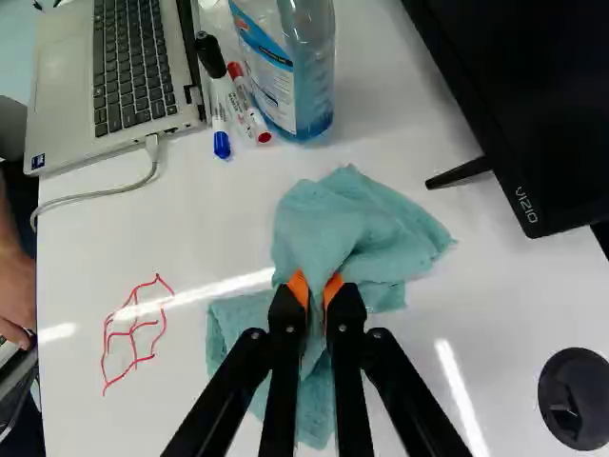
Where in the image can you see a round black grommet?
(576, 398)

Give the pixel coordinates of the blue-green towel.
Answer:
(357, 224)

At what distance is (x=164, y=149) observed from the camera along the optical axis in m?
0.274

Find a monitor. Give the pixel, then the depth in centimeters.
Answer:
(533, 106), 16.7 centimeters

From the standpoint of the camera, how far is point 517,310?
220 millimetres

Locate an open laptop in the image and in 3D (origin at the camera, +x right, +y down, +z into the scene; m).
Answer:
(128,67), at (-0.242, -0.224, 0.289)

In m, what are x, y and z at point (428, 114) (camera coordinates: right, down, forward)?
(0.143, -0.152, 0.280)

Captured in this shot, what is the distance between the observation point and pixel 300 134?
0.251 meters

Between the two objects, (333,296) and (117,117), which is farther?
(117,117)

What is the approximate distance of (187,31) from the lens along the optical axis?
298 millimetres

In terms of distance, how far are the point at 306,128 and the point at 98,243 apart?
26.2 cm

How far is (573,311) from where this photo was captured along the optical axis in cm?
21.8

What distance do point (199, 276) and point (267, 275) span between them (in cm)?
7.2

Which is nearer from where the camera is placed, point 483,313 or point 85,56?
point 483,313

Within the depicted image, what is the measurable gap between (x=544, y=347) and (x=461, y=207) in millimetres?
155

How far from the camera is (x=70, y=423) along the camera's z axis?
0.205m

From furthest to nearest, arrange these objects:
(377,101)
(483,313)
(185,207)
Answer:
1. (377,101)
2. (185,207)
3. (483,313)

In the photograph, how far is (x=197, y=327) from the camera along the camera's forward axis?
0.224 meters

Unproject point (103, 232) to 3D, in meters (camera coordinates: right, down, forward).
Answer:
(-0.235, -0.005, 0.250)

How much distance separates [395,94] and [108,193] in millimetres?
368

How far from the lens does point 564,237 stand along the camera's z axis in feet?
0.780
